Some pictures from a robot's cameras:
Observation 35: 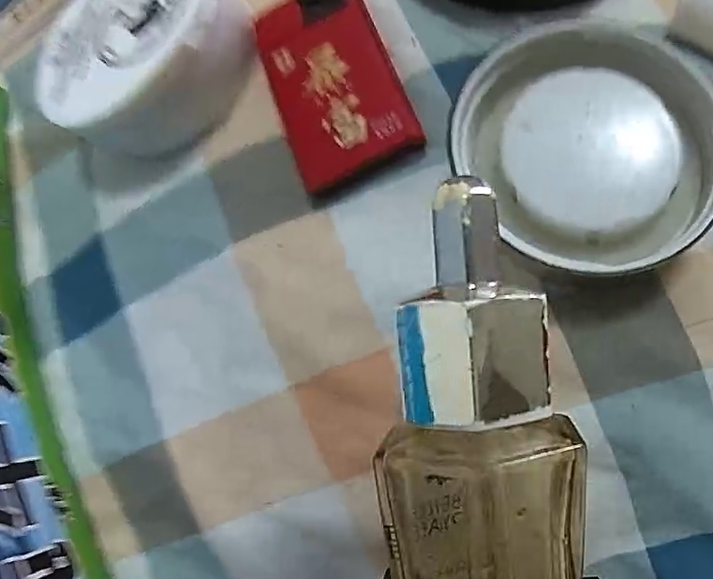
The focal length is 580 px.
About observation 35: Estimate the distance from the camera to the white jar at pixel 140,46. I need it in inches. roughly 5.0 inches
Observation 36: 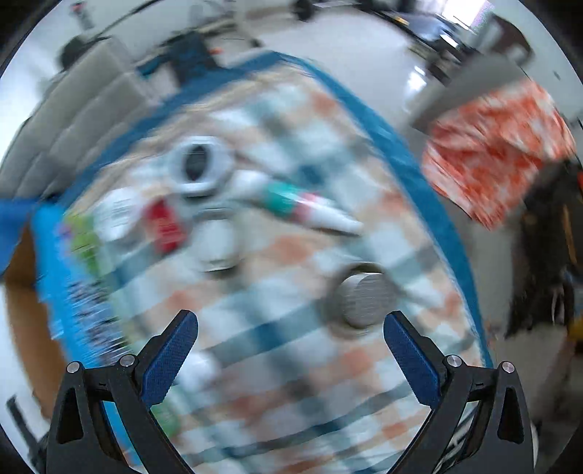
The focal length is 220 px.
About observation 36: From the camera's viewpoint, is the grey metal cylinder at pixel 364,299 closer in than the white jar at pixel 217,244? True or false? true
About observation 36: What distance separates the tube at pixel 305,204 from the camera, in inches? roughly 8.9 inches
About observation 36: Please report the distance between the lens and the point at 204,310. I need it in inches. roughly 9.5 inches
